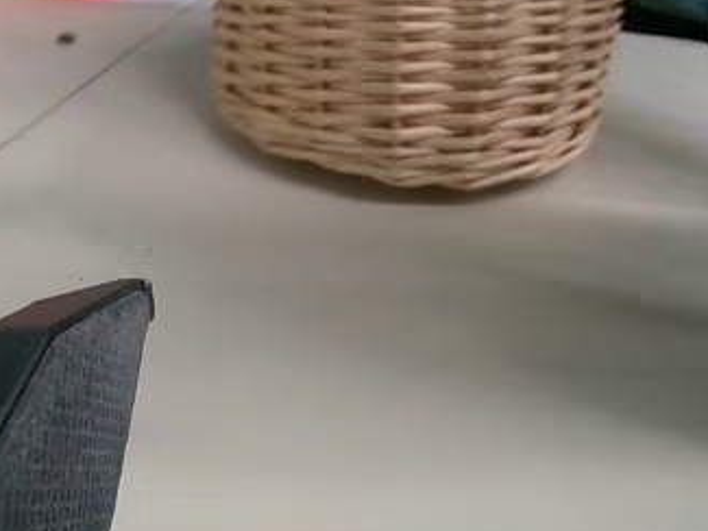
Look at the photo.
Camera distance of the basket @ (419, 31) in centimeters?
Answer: around 33.7 centimeters
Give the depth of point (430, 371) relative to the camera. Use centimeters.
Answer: around 27.2 centimeters
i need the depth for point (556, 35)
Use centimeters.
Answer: around 35.7 centimeters
